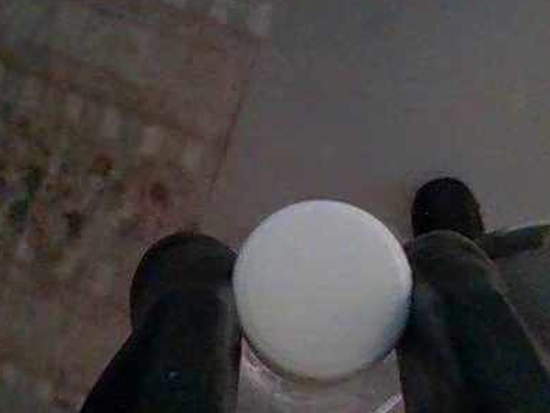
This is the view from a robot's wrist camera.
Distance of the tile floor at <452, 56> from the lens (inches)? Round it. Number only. 23
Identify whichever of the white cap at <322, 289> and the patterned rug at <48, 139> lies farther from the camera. patterned rug
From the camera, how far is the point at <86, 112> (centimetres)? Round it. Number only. 65
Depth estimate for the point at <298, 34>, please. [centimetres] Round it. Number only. 61
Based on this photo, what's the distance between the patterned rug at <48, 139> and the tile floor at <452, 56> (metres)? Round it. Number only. 0.46
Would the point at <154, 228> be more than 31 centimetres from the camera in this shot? yes
